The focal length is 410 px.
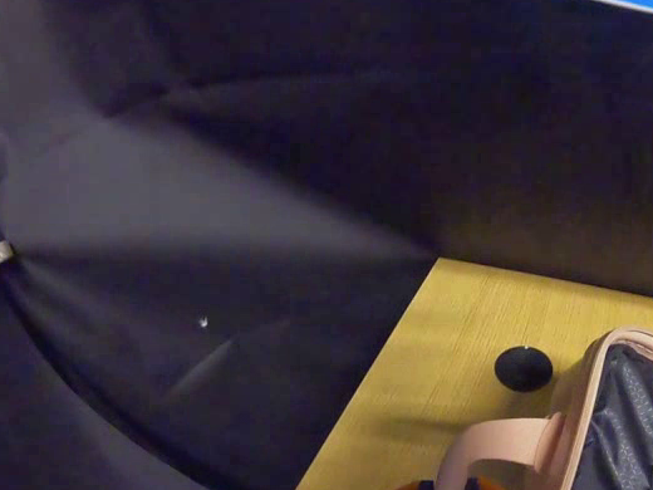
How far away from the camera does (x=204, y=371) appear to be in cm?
49.4

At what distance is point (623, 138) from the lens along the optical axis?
0.195 meters

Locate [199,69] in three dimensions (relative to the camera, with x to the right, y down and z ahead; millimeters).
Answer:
(-122, -170, 308)

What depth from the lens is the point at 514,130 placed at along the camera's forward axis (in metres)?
0.240

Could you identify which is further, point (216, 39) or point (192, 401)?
point (192, 401)

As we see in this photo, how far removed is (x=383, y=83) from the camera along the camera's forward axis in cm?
25.5

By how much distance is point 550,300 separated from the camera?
392mm

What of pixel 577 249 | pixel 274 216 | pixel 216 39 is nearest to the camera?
pixel 216 39

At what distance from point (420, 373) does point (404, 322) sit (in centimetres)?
7.8

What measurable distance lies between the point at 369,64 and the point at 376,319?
0.389 metres

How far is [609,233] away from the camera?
0.934ft

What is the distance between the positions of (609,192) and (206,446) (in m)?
0.592

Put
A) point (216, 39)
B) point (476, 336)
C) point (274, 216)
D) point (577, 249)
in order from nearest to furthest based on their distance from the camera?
point (216, 39) < point (577, 249) < point (476, 336) < point (274, 216)

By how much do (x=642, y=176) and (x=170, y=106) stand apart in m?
0.408

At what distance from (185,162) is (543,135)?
32.7cm

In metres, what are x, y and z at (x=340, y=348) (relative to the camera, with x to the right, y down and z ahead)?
(0.016, 0.163, 0.557)

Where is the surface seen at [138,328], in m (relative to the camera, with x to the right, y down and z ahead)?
(-0.233, 0.098, 0.443)

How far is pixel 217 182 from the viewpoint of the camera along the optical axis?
40.9 cm

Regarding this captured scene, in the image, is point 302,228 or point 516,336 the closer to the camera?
point 516,336

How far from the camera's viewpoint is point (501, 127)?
244mm

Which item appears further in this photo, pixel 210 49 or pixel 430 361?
pixel 430 361

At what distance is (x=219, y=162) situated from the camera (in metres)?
0.399

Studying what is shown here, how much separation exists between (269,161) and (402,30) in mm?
218
